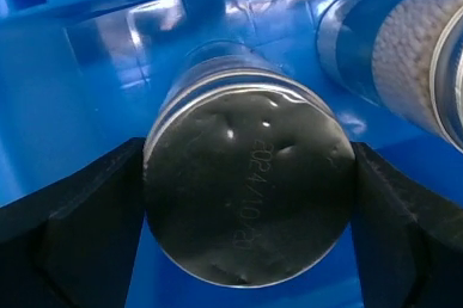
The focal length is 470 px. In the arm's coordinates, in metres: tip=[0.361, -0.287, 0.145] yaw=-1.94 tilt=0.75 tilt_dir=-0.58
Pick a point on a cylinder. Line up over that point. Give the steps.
Cylinder: at (250, 159)
Where the gripper would land: (246, 151)
Gap right in the image ≈ -0.003 m
Gap up in the image ≈ 0.004 m
Image right, in the arm's axes = (cos(yaw), sin(yaw)) = (cos(-1.94), sin(-1.94)) = (-0.361, -0.933)
Image up, in the arm's axes = (-sin(yaw), cos(yaw)) = (0.933, -0.361)
Move = gap right × image right + gap up × image up = -0.003 × (-0.361, -0.933) + 0.004 × (0.933, -0.361) = (0.005, 0.001) m
Goal = tip + move = (0.361, -0.287) + (0.005, 0.001) = (0.366, -0.286) m
Length of the move = √(0.005² + 0.001²) = 0.005 m
Already lined up (within 0.02 m)? 0.005 < 0.02, so yes
